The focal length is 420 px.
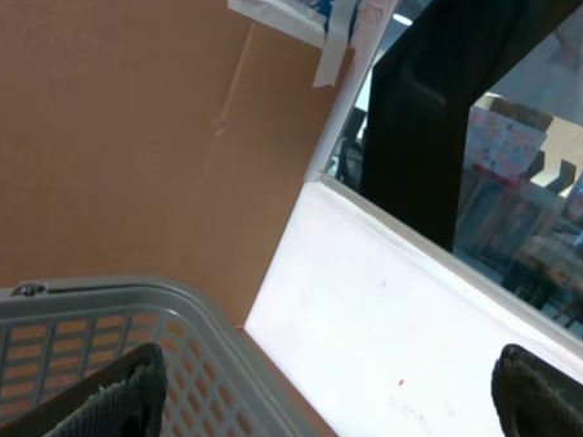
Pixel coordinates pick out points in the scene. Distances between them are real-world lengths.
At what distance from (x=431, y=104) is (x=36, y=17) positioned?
537mm

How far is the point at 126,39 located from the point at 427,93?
1.488 ft

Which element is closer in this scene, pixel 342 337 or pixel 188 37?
pixel 188 37

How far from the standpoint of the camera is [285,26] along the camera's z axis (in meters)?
0.602

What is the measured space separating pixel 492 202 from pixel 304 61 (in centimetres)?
36.1

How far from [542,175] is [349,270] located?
34.0 cm

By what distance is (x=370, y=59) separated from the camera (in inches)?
29.24

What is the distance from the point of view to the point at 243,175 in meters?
0.694

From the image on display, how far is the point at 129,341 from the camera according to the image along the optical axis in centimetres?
47.3

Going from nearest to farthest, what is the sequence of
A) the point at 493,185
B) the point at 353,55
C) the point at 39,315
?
the point at 39,315
the point at 493,185
the point at 353,55

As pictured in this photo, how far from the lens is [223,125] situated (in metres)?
0.621

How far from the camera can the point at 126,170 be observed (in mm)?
563

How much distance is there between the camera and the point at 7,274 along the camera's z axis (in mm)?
535

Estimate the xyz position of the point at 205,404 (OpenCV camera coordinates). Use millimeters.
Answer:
(-87, 189, 432)

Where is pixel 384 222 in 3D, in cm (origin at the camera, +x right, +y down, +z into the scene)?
(15.9, 0.8, 70.5)

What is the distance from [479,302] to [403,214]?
0.639ft

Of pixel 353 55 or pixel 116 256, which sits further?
pixel 353 55

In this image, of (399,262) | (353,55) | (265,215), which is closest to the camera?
(399,262)

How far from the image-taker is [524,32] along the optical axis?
576 millimetres

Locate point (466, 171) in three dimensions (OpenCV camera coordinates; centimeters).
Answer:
(27.3, -7.3, 63.0)

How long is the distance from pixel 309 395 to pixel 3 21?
2.311 feet

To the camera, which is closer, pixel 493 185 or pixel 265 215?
pixel 493 185

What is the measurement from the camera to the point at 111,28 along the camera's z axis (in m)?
0.469
